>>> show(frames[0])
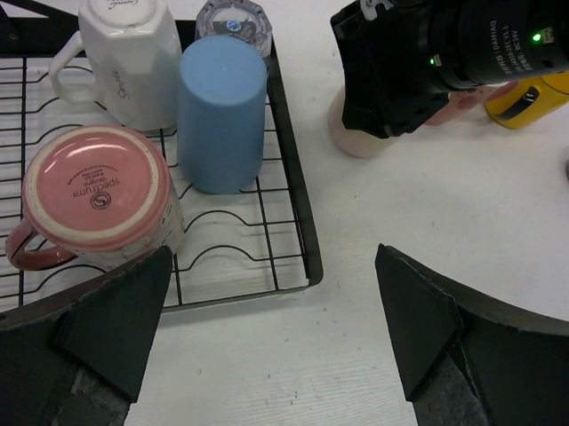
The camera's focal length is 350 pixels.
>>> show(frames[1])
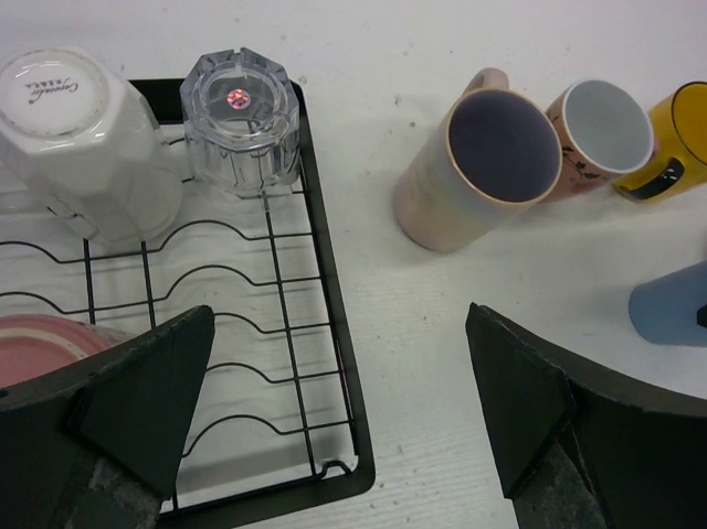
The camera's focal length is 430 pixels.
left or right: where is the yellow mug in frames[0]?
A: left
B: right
B
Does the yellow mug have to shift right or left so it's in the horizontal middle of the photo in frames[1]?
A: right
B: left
B
